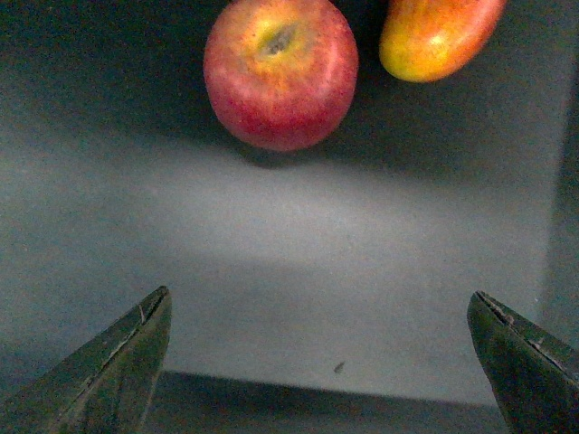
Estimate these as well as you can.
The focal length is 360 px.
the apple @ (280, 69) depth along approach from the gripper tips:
0.092 metres
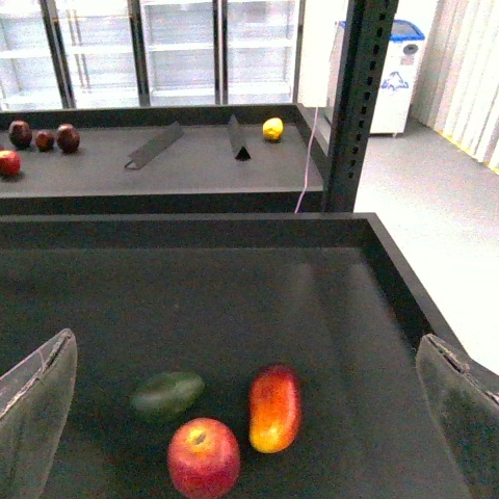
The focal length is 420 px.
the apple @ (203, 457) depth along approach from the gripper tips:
0.192 metres
